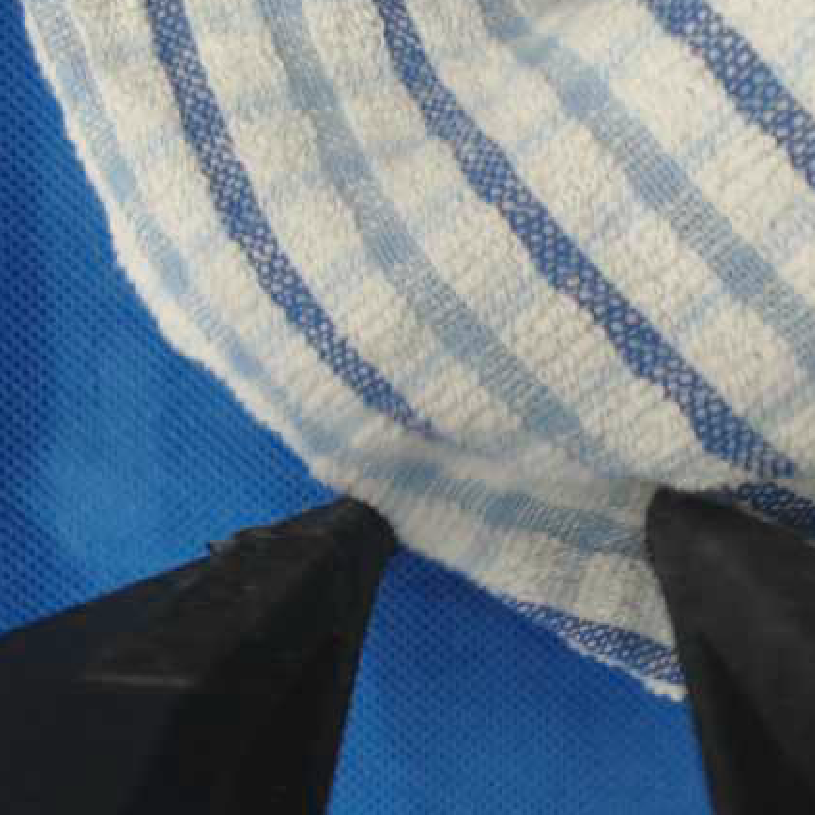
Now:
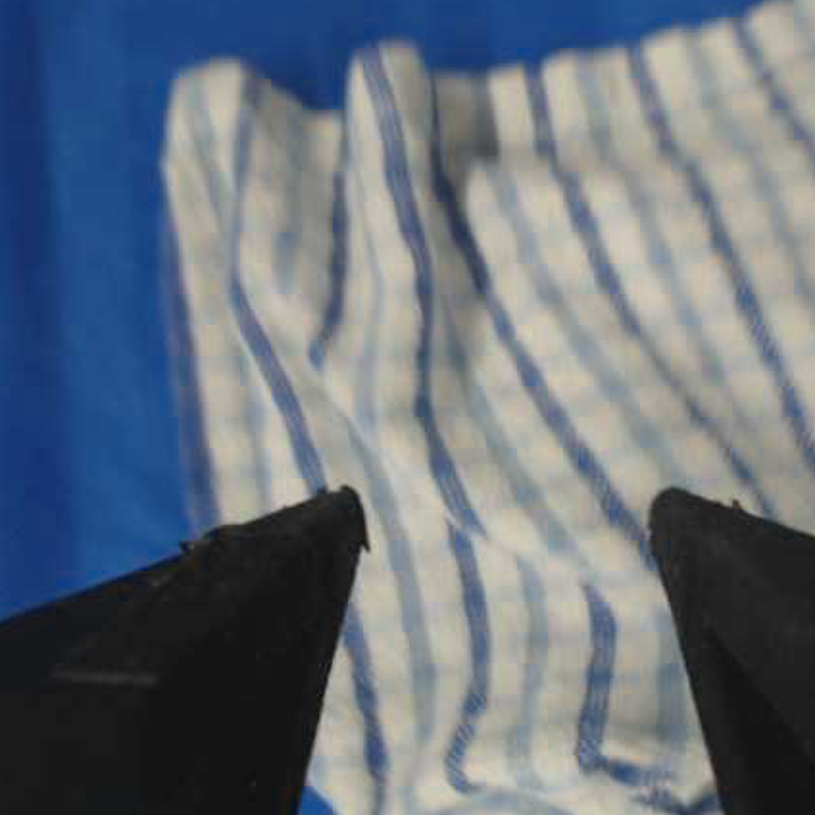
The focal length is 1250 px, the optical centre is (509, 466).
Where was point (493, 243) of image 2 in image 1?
out of view
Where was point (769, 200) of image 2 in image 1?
out of view
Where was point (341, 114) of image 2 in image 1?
out of view
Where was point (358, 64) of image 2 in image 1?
out of view
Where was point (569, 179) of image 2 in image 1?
out of view
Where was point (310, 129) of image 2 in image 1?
out of view
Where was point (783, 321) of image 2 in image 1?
out of view
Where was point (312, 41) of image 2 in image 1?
out of view
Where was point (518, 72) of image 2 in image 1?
out of view
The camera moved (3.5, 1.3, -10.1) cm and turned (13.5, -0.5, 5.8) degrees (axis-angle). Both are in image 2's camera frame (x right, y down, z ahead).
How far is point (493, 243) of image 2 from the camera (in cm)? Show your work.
In image 1: out of view, so can't triangulate
Estimated depth ≈ 27.8 cm
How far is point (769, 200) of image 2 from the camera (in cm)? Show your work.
In image 1: out of view, so can't triangulate
Estimated depth ≈ 27.8 cm
